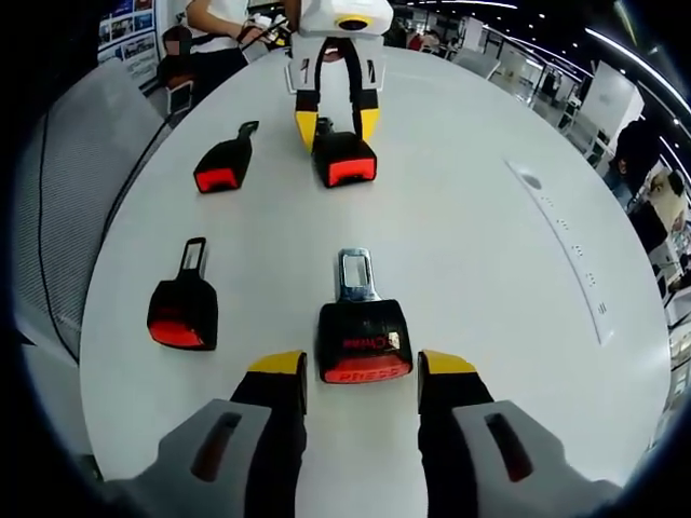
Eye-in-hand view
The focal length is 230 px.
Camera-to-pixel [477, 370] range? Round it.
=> approximately 12 centimeters
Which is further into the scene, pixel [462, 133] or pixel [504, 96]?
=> pixel [504, 96]
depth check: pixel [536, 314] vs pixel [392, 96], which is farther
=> pixel [392, 96]
